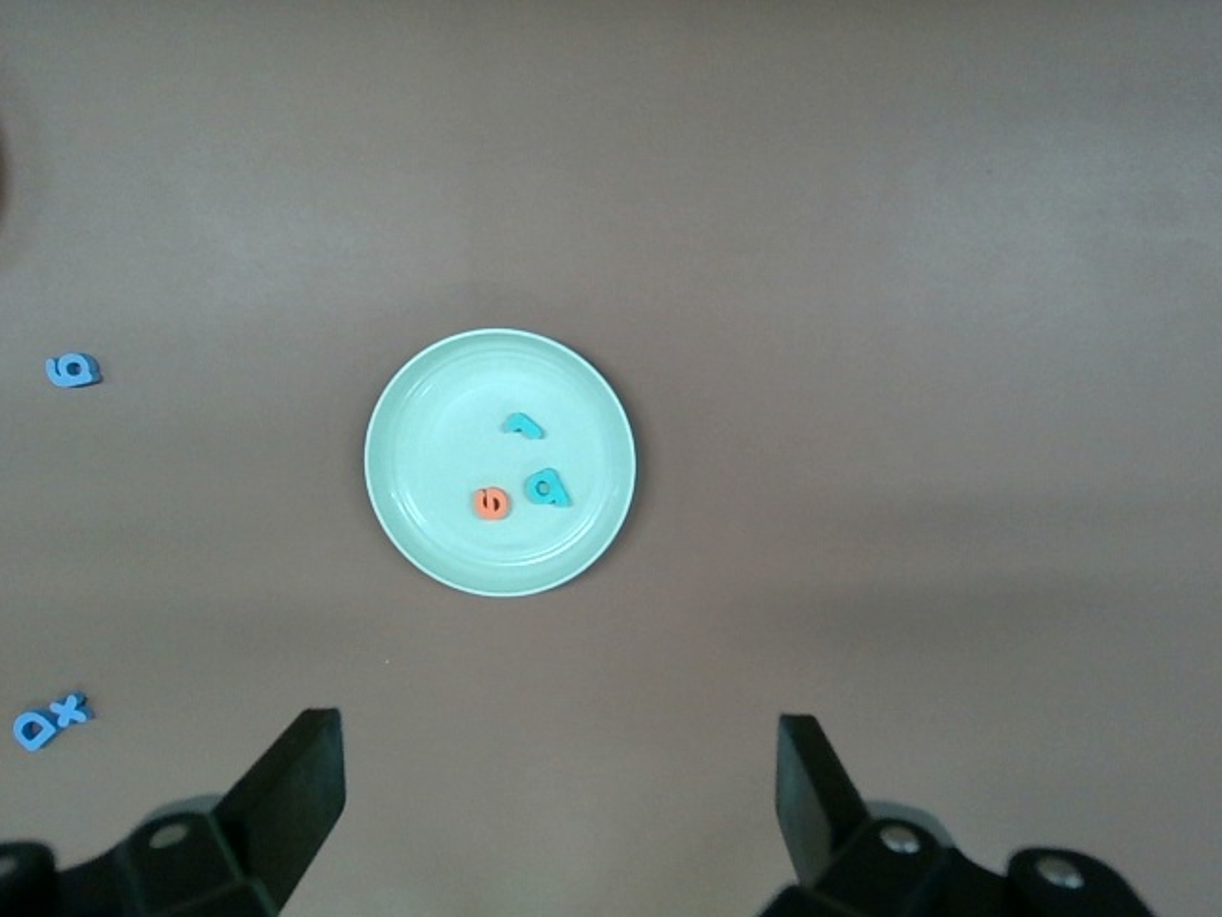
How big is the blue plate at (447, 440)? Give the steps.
Actual span ~ 19.9 cm
Opposite edges: (365, 462), (634, 462)
Apparent span = 634 - 365 = 269 px
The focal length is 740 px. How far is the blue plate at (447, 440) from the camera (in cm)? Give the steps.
Distance from the camera = focal length * actual span / apparent span = 740 * 19.9 / 269 = 54.7 cm
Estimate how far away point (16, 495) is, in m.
0.58
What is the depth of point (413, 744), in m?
0.61
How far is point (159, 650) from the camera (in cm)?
59.7
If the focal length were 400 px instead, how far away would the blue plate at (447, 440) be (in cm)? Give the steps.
Distance from the camera = focal length * actual span / apparent span = 400 * 19.9 / 269 = 29.6 cm
